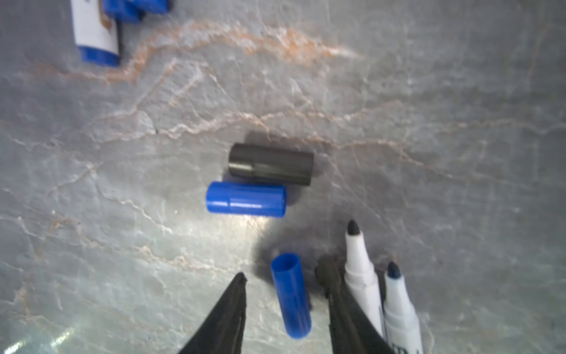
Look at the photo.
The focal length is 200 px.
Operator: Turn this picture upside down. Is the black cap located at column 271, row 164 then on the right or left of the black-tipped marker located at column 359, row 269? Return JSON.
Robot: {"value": "right"}
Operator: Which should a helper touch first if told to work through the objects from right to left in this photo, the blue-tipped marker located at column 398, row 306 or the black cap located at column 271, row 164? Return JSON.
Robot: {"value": "the blue-tipped marker"}
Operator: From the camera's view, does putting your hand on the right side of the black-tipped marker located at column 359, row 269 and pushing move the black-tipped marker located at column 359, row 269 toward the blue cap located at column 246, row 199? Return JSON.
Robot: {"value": "yes"}
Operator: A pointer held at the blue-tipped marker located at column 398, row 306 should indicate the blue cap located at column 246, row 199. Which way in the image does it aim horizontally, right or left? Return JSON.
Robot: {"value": "left"}
